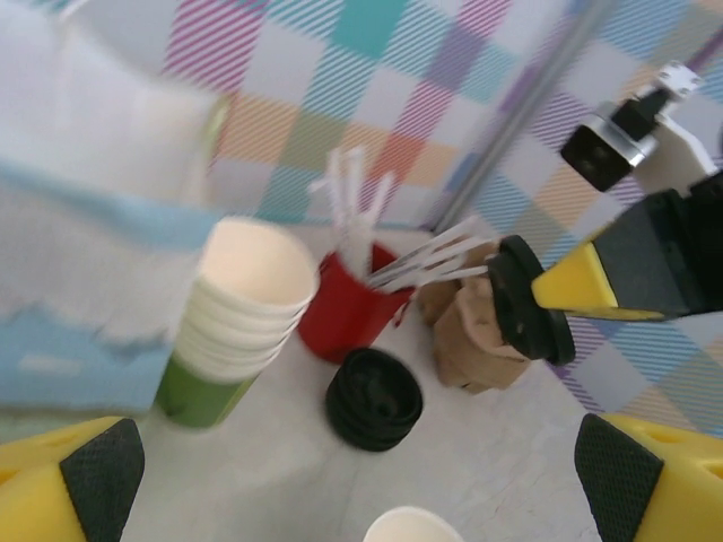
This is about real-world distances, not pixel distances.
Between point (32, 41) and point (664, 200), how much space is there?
0.32m

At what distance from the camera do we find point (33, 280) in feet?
0.48

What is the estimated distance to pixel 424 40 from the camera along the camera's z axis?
1.987 feet

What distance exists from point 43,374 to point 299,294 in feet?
0.50

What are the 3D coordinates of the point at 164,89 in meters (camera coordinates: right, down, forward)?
(-0.097, -0.093, 0.224)

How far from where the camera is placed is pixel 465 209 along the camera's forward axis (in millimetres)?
917

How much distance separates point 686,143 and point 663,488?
0.24m

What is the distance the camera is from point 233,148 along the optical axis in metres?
0.57

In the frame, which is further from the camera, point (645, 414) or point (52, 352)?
point (645, 414)

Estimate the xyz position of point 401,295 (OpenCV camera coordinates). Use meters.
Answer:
(0.047, 0.023, 0.453)

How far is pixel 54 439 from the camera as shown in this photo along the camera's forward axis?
7.9cm

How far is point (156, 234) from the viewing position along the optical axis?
140 mm

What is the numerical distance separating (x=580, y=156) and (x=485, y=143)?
1.980ft

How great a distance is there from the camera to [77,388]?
187mm

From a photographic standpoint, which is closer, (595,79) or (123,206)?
(123,206)

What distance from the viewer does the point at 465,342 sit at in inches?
19.97

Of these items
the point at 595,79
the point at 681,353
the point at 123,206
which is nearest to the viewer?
the point at 123,206

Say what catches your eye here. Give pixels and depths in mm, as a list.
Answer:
- red cup (345,311): 458 mm
